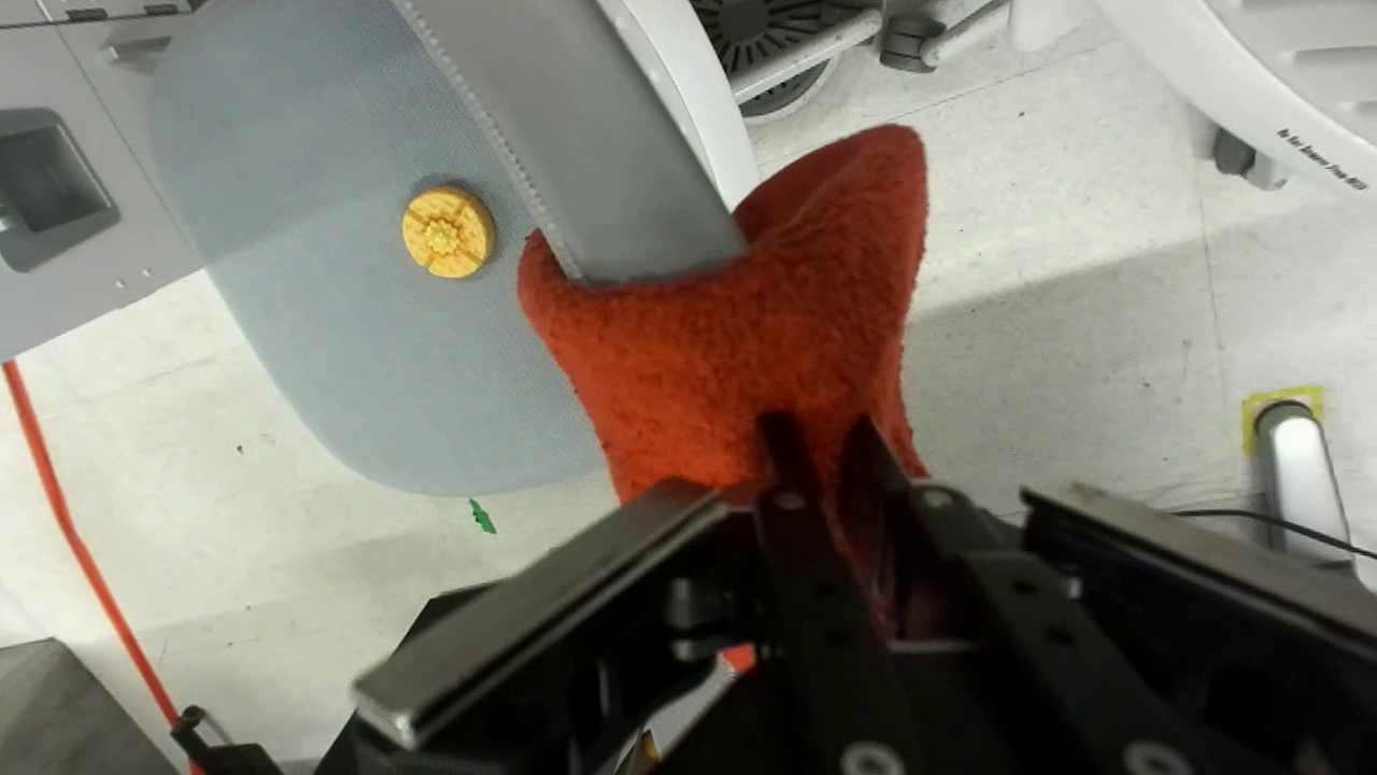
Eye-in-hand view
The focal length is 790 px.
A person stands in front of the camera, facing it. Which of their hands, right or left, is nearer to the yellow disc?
right
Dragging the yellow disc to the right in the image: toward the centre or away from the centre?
toward the centre
